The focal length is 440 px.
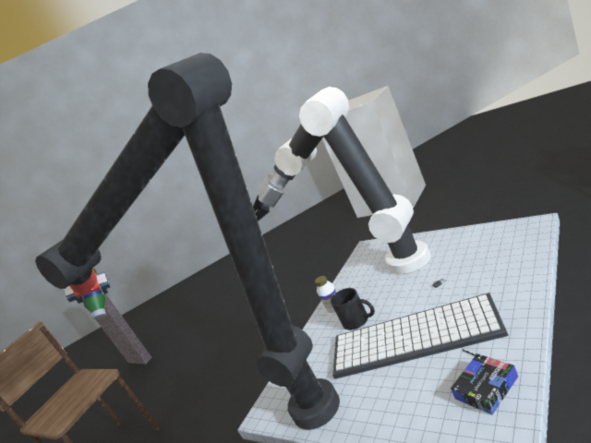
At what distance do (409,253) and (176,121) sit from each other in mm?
770

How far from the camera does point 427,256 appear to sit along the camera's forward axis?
3.845 feet

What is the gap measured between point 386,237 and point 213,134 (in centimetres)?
66.1

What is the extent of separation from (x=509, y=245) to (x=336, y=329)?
0.472m

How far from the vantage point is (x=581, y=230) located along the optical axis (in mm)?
2502

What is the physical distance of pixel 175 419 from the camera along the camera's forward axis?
2.633 m

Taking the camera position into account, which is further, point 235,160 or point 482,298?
point 482,298

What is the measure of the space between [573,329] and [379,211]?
54.38 inches

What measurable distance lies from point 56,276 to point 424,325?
2.432 feet

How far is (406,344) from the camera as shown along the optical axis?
0.917 m

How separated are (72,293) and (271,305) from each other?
518mm

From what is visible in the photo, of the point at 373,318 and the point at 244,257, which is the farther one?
the point at 373,318

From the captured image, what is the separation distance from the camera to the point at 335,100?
1.065 metres

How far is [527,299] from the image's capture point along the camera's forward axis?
90.1cm

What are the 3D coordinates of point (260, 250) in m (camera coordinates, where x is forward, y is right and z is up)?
(0.714, -0.056, -0.047)

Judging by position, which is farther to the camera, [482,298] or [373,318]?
[373,318]

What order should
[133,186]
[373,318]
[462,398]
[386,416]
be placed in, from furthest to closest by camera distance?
[373,318], [386,416], [462,398], [133,186]

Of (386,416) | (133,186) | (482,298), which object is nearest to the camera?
(133,186)

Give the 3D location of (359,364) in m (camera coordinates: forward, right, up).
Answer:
(0.930, 0.135, -0.299)

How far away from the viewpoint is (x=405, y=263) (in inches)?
45.64

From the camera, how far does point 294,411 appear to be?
86.7cm

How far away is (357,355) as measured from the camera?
3.128 feet

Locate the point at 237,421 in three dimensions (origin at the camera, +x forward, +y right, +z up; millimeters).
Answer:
(2380, -310, -1074)
